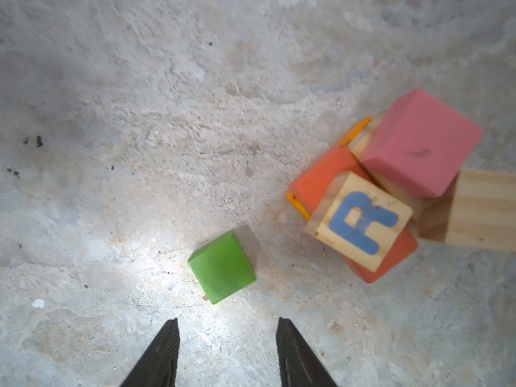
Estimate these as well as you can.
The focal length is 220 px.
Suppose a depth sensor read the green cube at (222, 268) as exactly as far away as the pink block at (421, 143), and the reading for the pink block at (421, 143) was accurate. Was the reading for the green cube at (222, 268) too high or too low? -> too low
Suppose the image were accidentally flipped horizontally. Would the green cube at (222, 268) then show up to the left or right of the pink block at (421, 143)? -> right
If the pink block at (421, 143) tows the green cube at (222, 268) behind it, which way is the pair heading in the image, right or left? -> right
